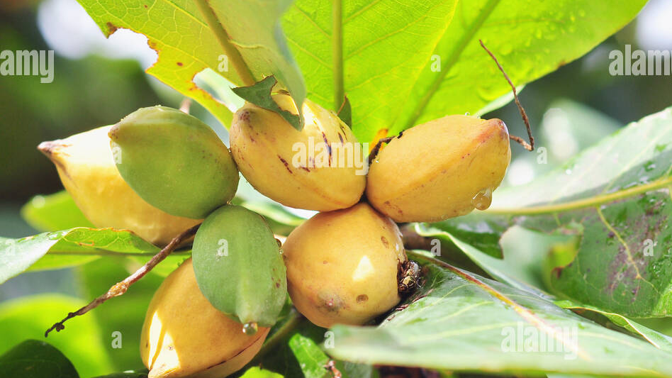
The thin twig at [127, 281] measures 0.4 centimeters across.
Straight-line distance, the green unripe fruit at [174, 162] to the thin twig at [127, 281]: 5.2 centimeters.
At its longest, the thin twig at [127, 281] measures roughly 7.4 centimeters.
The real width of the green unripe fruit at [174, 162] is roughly 3.6 centimeters.
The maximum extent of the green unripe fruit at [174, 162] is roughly 5.1 centimeters.
